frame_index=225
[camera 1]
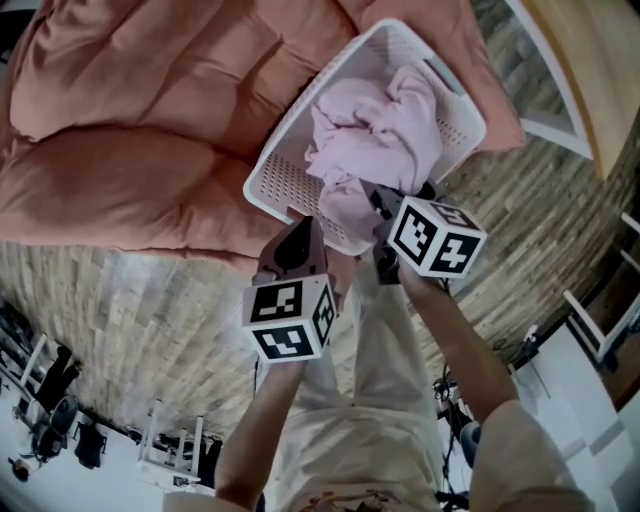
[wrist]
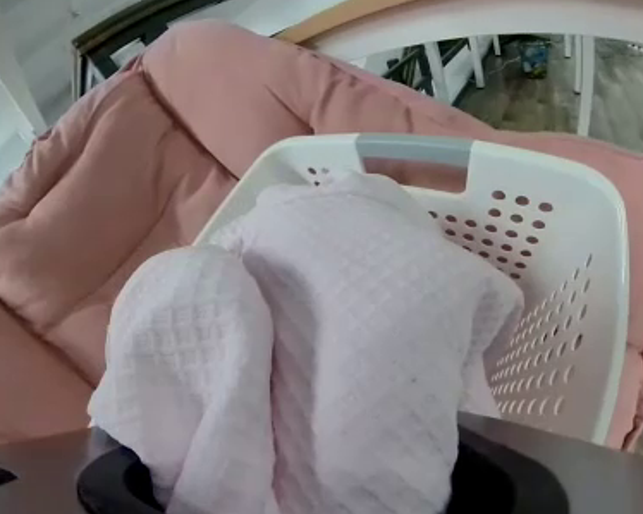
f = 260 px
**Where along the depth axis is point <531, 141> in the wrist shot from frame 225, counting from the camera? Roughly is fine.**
about 18 cm

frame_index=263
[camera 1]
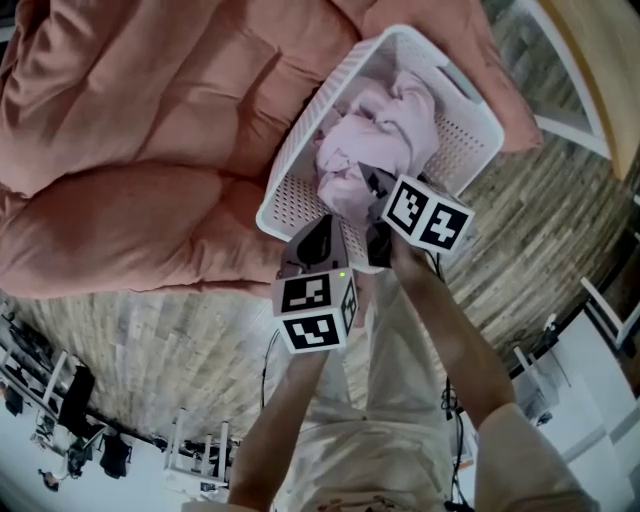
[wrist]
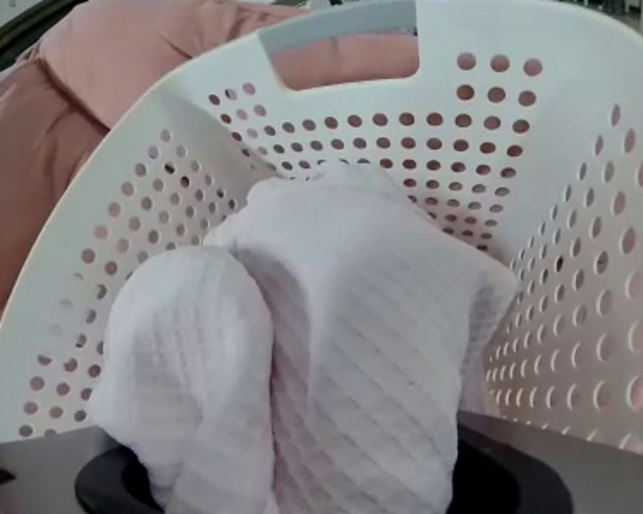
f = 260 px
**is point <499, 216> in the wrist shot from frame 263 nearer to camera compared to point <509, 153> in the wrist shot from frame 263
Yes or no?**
no

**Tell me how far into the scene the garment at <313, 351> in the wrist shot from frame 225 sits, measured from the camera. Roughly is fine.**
about 7 cm

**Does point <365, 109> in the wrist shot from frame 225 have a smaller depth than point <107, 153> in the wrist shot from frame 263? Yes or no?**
no

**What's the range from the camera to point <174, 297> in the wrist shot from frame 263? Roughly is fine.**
about 7 cm

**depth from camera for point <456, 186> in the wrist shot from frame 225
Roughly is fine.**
about 17 cm

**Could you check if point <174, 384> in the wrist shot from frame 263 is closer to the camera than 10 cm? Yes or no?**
yes

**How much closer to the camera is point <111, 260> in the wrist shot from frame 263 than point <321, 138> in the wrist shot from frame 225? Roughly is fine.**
7 cm

